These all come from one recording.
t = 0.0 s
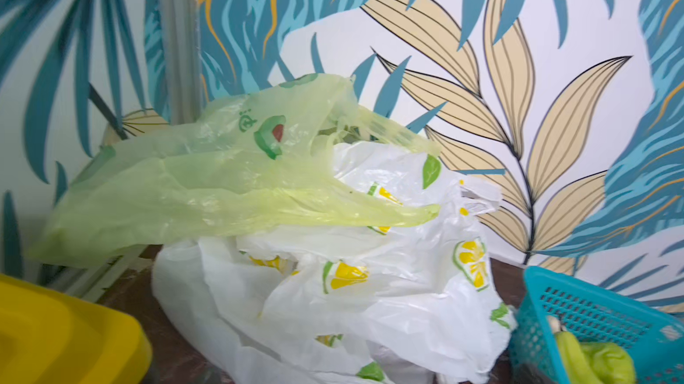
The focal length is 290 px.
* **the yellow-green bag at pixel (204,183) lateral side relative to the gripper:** left
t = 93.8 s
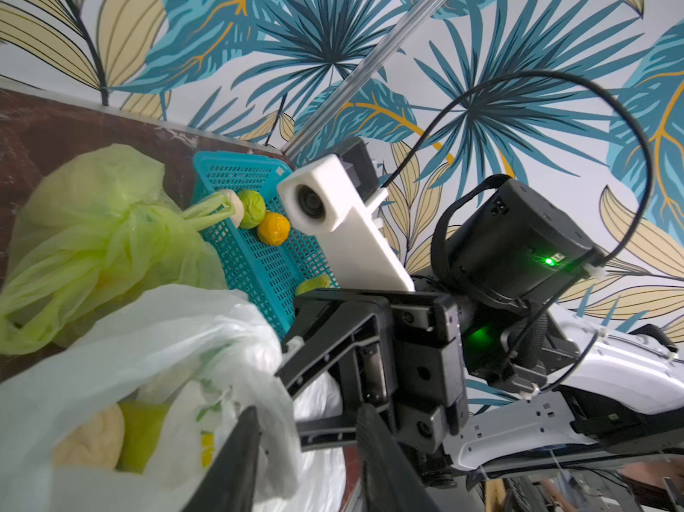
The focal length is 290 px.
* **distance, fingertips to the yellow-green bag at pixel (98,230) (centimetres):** 25.5
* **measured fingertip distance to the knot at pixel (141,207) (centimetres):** 25.7
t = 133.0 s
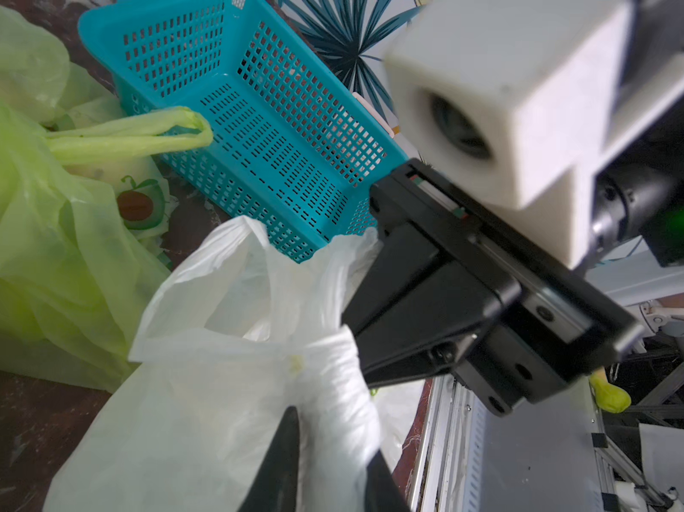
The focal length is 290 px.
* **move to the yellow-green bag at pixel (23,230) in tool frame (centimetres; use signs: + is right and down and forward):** -15.1, -3.3, 7.3
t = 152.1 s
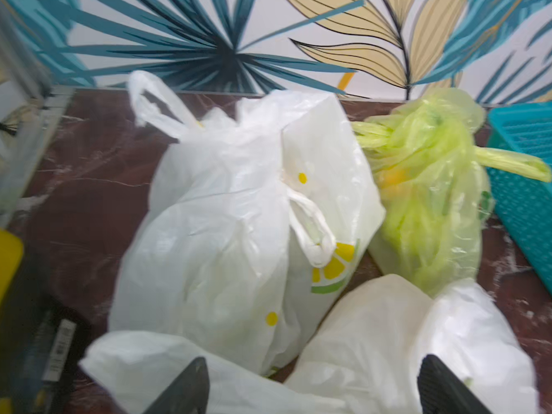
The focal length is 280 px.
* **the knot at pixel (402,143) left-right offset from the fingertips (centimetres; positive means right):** 10.0
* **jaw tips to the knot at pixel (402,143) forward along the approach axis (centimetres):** 25.0
